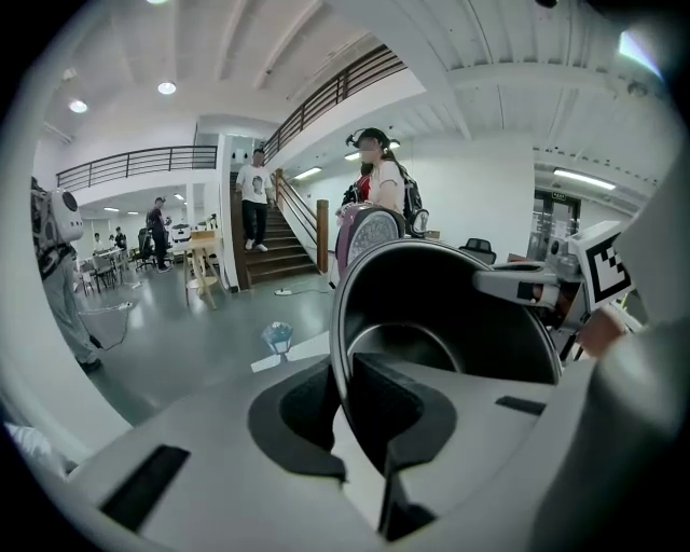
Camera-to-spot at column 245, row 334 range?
1.30 m.

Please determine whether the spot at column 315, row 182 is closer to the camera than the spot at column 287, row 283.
No.

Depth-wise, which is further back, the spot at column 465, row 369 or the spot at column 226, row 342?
The spot at column 226, row 342.

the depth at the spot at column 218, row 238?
1.77 m.

